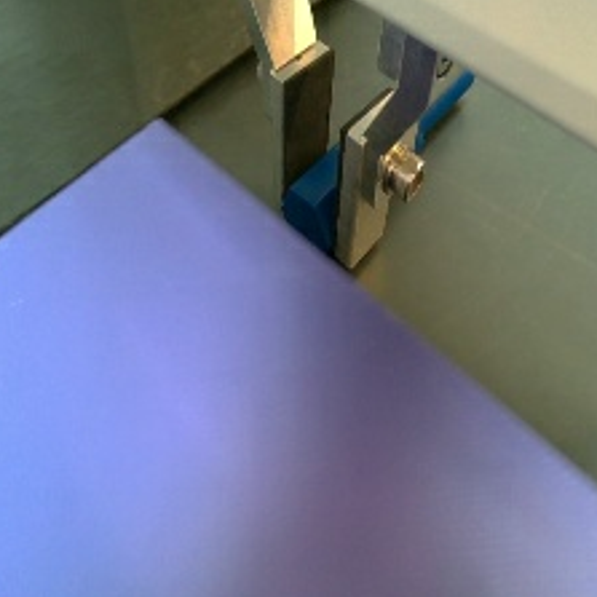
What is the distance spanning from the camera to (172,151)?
9.6 centimetres

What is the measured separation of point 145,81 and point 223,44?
0.042 meters

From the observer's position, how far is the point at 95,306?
7.6cm

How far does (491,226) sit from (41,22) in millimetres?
183

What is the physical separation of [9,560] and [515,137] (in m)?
0.194

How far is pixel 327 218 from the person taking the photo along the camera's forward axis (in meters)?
0.146

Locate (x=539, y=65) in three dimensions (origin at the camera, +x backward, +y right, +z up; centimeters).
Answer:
(-5.6, 3.3, 2.4)

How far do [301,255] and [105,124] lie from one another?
135 mm

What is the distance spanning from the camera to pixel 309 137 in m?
0.146

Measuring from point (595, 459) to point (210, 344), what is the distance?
0.348ft

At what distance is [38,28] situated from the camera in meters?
0.163

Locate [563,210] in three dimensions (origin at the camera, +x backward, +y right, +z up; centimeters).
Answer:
(-15.5, 9.9, 2.5)

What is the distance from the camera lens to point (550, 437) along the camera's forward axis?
0.376ft

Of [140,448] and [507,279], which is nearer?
[140,448]

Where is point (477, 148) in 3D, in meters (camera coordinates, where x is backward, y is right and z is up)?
(-0.174, 0.075, 0.047)

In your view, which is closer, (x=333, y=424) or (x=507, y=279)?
(x=333, y=424)

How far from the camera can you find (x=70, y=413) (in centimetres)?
6.6

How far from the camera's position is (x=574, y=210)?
15.4cm

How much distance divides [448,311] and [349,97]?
0.100 metres

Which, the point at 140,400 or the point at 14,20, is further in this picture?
the point at 14,20

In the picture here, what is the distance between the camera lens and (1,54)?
0.513 feet

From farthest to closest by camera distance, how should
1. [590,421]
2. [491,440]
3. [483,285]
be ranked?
[483,285], [590,421], [491,440]

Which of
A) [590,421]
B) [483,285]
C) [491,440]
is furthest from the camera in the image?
[483,285]
